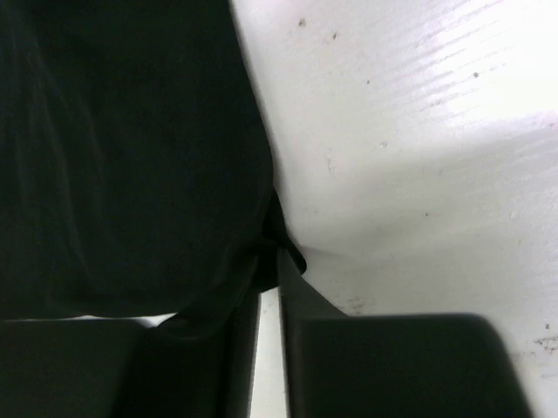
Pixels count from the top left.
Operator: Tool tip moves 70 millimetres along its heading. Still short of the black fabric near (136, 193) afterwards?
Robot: no
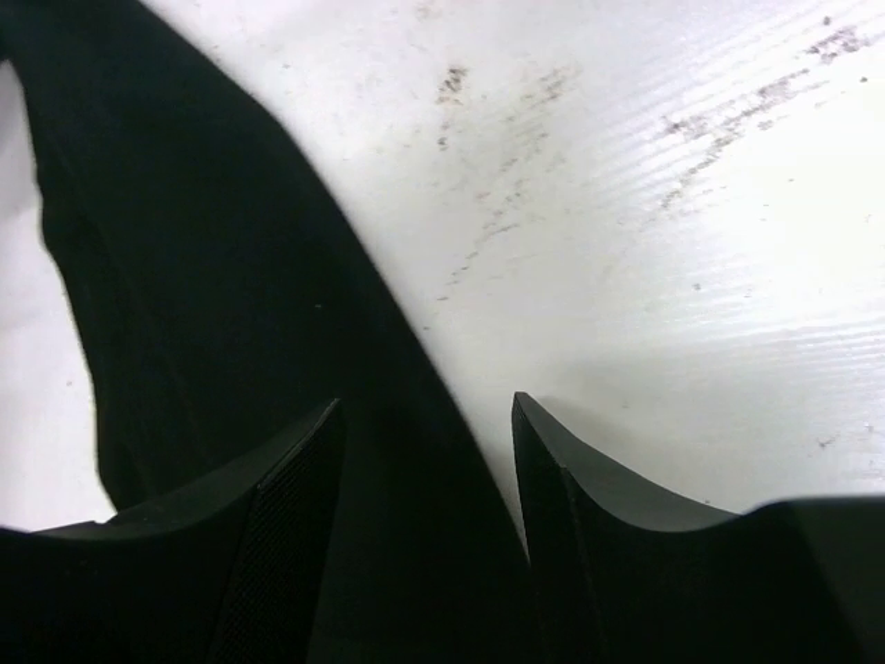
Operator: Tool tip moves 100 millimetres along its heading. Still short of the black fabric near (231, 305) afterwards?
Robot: no
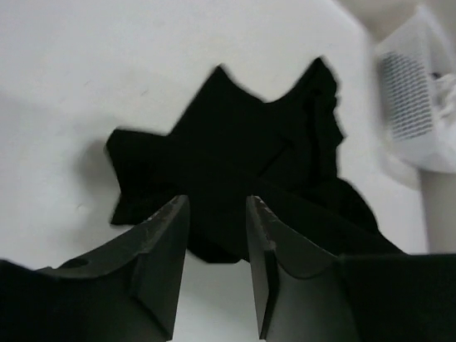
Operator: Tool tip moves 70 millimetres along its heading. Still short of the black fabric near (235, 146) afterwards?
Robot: yes
